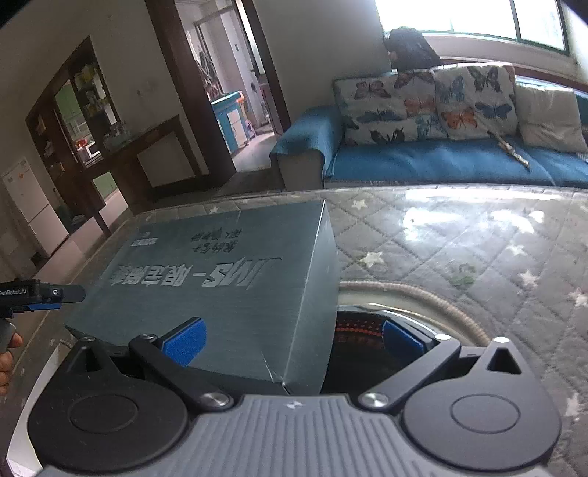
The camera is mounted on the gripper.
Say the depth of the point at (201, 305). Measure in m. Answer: 0.196
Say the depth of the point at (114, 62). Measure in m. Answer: 1.670
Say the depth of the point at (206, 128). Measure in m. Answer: 2.129
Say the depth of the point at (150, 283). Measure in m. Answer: 0.235
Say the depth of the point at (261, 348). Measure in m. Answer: 0.156
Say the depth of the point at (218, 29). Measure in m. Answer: 2.863
